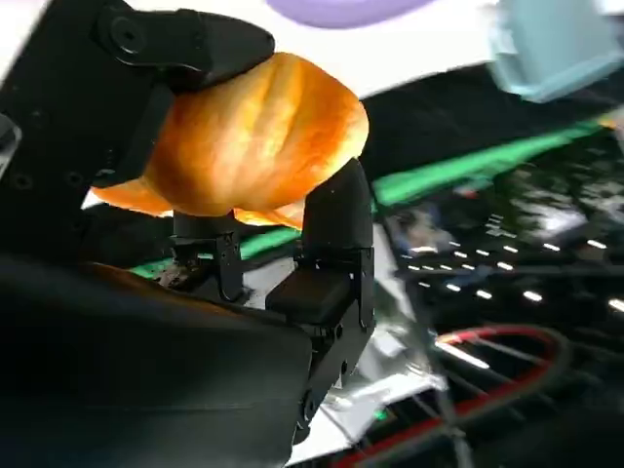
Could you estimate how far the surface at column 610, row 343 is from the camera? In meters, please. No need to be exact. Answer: 3.1 metres
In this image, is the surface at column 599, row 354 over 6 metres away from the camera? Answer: no
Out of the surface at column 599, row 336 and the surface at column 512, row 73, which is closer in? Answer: the surface at column 512, row 73
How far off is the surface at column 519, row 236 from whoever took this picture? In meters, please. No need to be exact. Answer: 3.8 metres
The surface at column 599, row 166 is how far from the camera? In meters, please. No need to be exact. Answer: 3.7 metres
